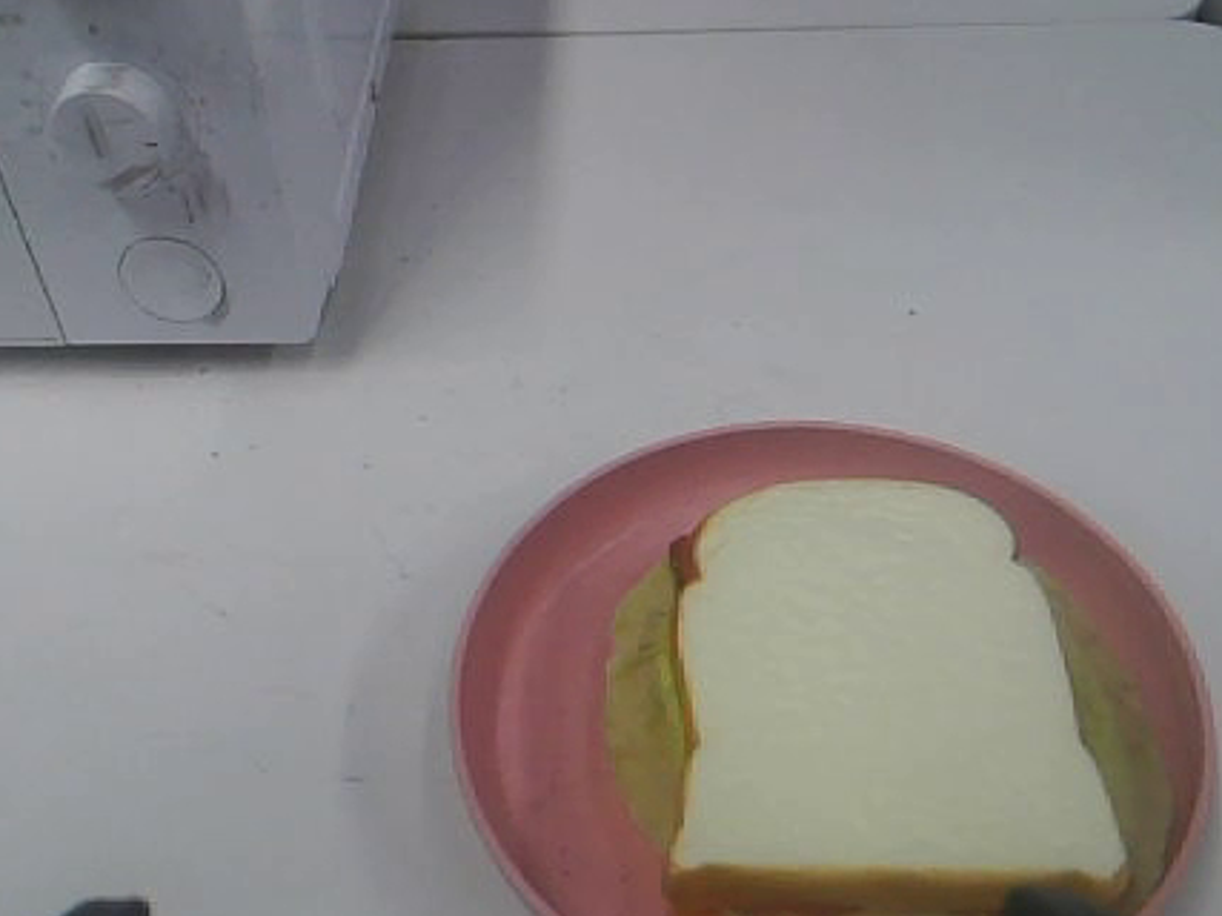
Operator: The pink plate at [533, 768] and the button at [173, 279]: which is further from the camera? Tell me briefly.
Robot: The more distant is the button.
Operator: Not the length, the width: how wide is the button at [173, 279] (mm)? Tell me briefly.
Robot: About 35mm.
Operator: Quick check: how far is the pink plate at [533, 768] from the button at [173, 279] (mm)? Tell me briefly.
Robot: Straight line: 224mm.
